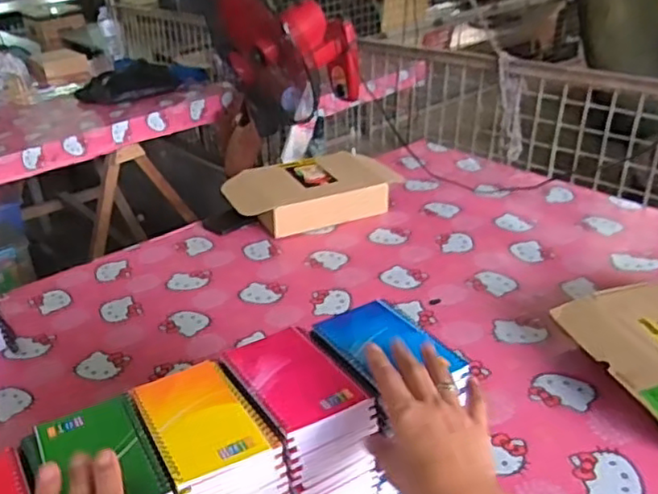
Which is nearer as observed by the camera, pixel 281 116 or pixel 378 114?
pixel 378 114

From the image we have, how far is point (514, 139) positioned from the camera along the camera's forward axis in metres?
1.719

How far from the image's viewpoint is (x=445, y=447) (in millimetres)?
456

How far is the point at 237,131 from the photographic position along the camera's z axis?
2421 mm

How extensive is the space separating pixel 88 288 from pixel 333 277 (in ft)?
1.608

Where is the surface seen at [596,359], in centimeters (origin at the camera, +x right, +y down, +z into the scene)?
(36.2, 15.6, 91.9)

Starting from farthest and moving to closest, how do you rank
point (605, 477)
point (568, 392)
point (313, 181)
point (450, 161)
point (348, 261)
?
point (450, 161) → point (313, 181) → point (348, 261) → point (568, 392) → point (605, 477)

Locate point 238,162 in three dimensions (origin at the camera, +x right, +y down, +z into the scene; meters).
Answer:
(-0.344, -0.319, 2.454)

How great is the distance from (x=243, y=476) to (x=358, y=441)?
0.378 feet

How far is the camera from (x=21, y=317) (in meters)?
1.154

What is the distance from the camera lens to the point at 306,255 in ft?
4.372

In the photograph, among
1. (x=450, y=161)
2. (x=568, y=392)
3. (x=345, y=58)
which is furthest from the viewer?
(x=345, y=58)

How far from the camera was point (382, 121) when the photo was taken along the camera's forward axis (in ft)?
6.792

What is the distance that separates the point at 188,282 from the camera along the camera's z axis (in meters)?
1.247

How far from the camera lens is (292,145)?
2.278 meters

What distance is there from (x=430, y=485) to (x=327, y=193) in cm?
103.6

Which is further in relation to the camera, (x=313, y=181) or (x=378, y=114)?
(x=378, y=114)

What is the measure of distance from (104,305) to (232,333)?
0.900 feet

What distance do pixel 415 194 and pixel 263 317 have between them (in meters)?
0.601

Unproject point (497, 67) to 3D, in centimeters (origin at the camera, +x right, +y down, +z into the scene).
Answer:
(40.5, -43.5, 168.0)

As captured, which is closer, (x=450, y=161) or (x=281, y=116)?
(x=450, y=161)

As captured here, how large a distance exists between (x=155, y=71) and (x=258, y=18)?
105.2 cm

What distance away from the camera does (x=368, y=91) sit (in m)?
2.058
